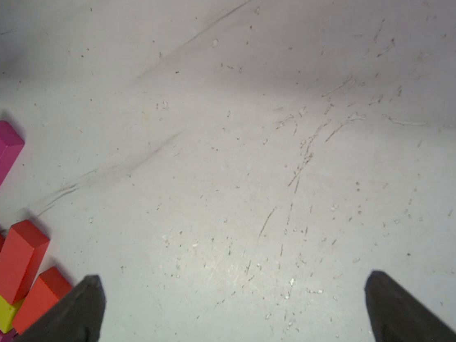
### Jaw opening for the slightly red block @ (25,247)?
3.3 cm

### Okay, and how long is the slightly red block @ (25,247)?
6.4 cm

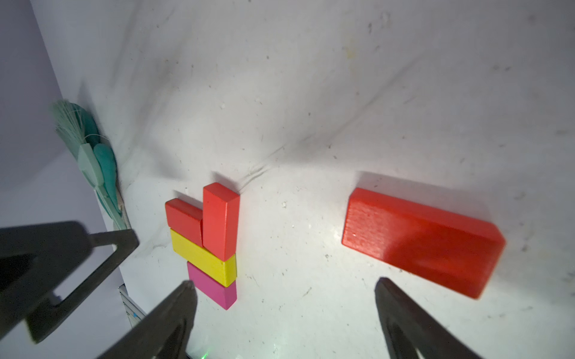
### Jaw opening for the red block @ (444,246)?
3.1 cm

